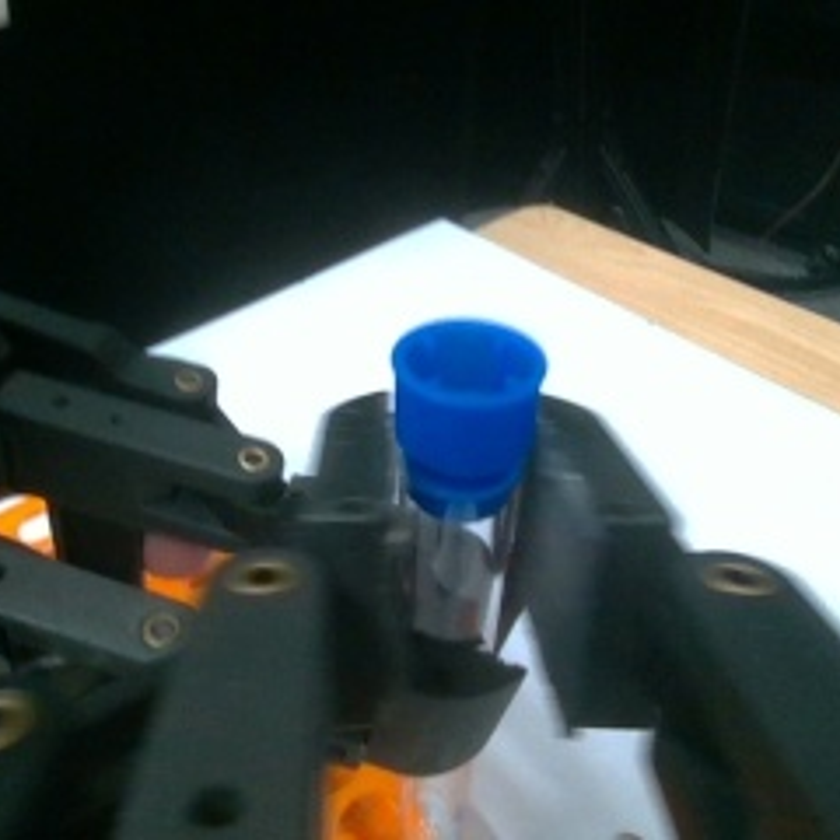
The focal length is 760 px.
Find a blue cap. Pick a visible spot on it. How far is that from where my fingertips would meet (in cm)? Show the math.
Where the fingertips would meet: pixel (440, 462), depth ≈ 11.2 cm
Blue cap: pixel (467, 362), depth ≈ 7.1 cm
Forward = object depth - fingertip depth = 7.1 - 11.2 = -4.1 cm
Right of the fingertips ≈ -0.1 cm
Down from the fingertips ≈ -1.2 cm
Distance = √(forward² + right² + down²) = √((-4.1)² + (-0.1)² + (-1.2)²) = 4.3 cm
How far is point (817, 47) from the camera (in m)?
1.225
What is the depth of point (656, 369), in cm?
40.8
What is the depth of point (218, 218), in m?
1.050
